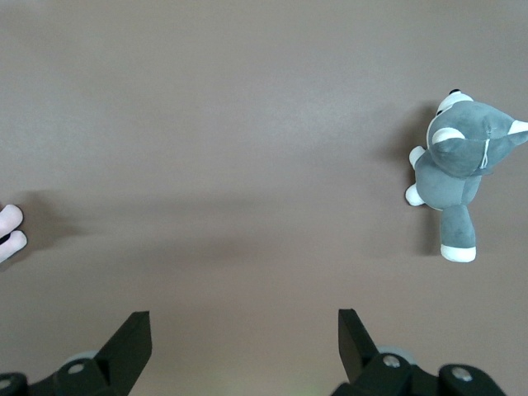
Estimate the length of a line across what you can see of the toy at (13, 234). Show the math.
Real span ≈ 9.3 cm
Edge pixels: (13, 205), (13, 253)
Span in pixels = 253 - 205 = 48 px
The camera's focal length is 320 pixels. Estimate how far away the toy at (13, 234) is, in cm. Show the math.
Depth = focal length × real span / span in pixels = 320 × 9.3 / 48 = 62.0 cm
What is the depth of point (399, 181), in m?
0.611
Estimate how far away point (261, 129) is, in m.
0.602
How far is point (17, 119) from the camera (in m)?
0.606
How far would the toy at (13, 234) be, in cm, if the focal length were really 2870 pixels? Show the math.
Depth = focal length × real span / span in pixels = 2870 × 9.3 / 48 = 556.1 cm
